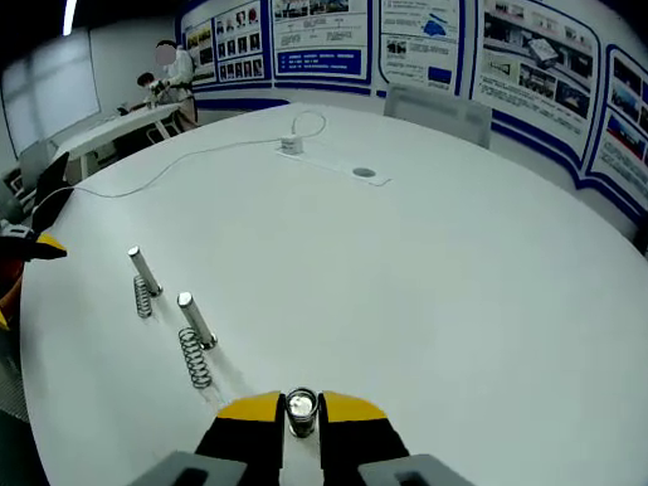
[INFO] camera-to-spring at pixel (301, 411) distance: 10.1 cm
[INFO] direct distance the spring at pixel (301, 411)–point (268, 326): 11.4 cm
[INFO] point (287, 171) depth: 45.8 cm
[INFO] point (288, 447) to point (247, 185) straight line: 37.5 cm
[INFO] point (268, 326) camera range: 20.9 cm
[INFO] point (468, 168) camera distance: 55.3 cm
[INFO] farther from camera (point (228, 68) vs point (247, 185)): point (228, 68)
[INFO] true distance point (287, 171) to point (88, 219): 39.5 cm
